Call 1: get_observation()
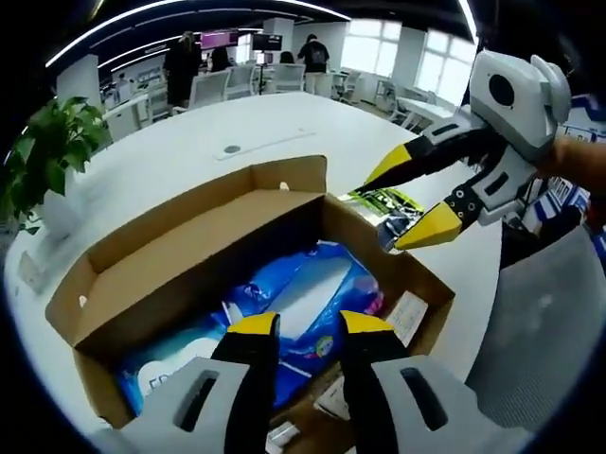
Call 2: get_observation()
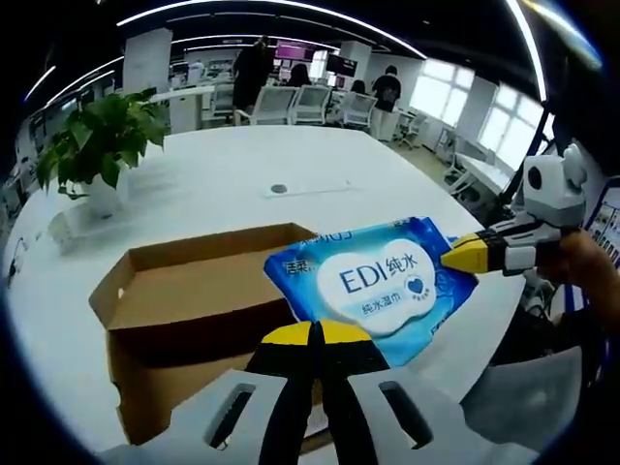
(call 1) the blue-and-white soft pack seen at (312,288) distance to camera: 155mm.
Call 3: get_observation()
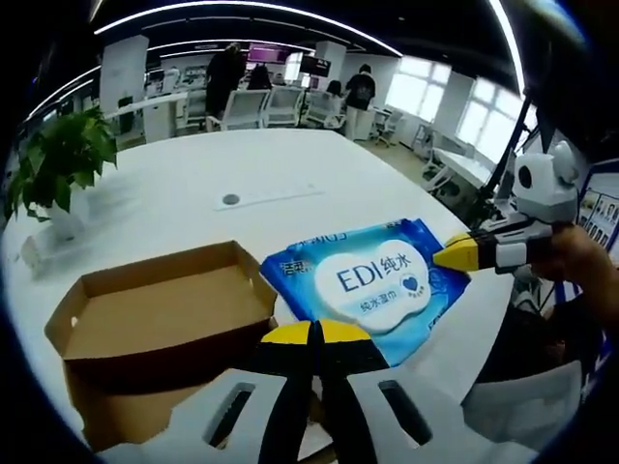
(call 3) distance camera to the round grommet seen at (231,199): 440mm.
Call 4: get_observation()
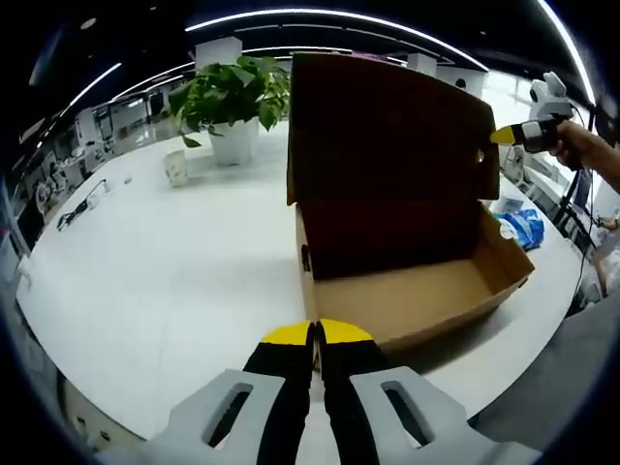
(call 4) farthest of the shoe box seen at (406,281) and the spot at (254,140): The spot at (254,140).
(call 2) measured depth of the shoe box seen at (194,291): 215mm.
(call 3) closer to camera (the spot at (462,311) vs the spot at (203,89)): The spot at (462,311).
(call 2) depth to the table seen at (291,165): 612mm.
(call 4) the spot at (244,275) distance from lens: 250mm.
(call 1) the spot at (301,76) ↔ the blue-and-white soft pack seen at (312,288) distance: 3475mm.
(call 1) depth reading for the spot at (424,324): 131mm.
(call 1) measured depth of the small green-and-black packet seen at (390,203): 328mm.
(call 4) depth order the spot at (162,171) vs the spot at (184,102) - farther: The spot at (162,171).
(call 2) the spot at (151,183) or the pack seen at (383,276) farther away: The spot at (151,183).
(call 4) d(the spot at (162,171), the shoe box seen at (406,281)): 735mm.
